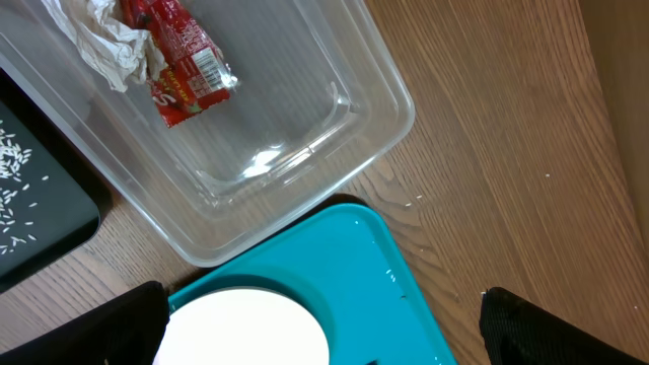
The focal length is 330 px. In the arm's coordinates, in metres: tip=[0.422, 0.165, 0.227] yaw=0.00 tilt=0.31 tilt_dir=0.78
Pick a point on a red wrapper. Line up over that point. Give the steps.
Red wrapper: at (195, 81)
Where the gripper would land: (271, 161)
Offset right in the picture ≈ -0.060 m
Offset up in the picture ≈ 0.070 m
Picture right, in the arm's axes = (cos(yaw), sin(yaw)) = (cos(0.00), sin(0.00)) = (1.000, 0.000)
Picture up, in the arm's axes = (-sin(yaw), cos(yaw)) = (0.000, 1.000)
Move = offset right × picture right + offset up × picture up = -0.060 × (1.000, 0.000) + 0.070 × (0.000, 1.000) = (-0.060, 0.070) m
Goal = tip + move = (0.422, 0.165) + (-0.060, 0.070) = (0.362, 0.235) m
Distance to move = √((-0.060)² + 0.070²) = 0.092 m
Lined up before the move (within 0.02 m)? 0.092 ≥ 0.02, so no
